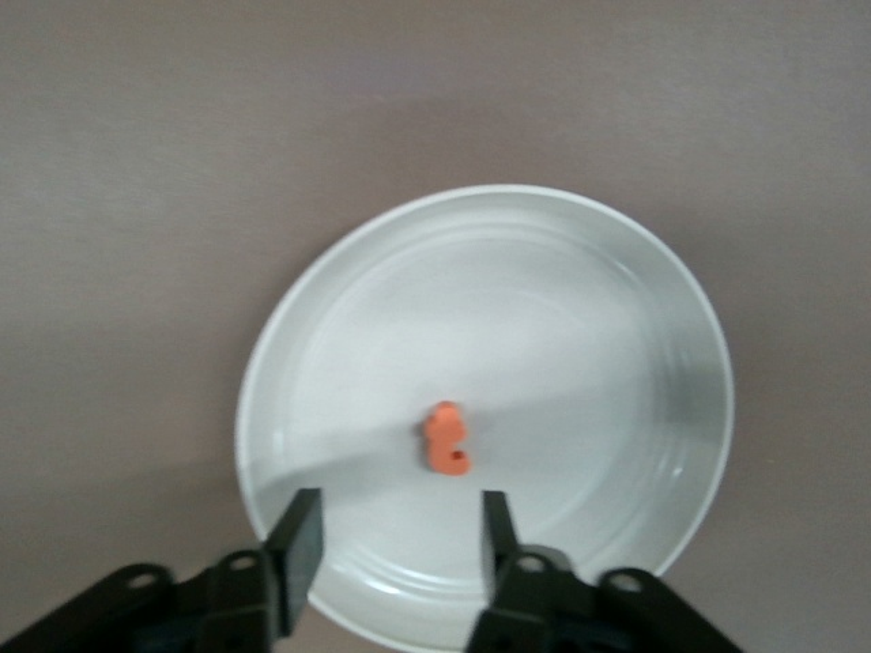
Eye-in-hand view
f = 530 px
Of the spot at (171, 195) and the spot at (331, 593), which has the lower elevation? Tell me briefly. It's the spot at (171, 195).
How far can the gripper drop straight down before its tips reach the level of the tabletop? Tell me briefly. The drop is 0.065 m.
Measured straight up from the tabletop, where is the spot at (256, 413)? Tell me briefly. Its height is 0.023 m.
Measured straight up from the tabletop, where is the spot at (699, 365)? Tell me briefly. Its height is 0.018 m.
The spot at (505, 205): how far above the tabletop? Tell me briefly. It's 0.019 m up.
